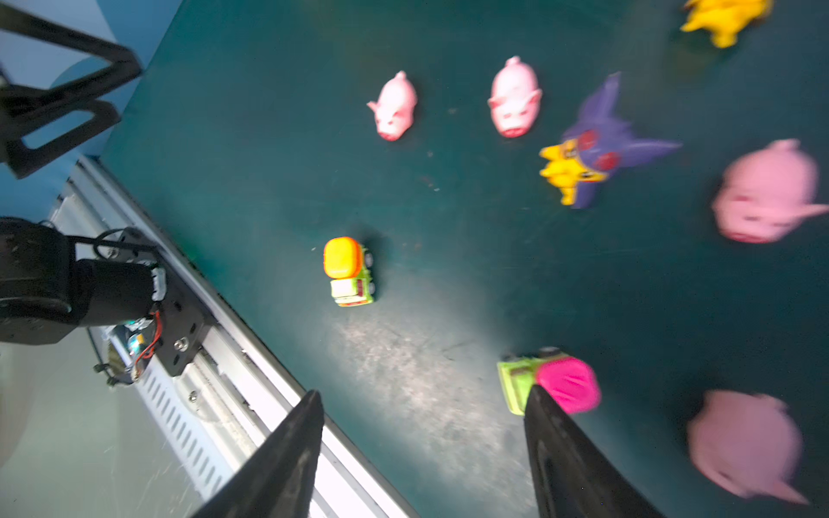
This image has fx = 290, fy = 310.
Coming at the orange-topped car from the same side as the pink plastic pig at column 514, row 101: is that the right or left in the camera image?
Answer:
Right.
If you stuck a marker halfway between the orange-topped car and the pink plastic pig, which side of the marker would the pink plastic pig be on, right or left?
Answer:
Right.
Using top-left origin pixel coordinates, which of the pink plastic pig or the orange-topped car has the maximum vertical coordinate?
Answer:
The orange-topped car.
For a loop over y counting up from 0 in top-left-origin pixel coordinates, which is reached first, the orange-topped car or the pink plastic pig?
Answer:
The pink plastic pig.
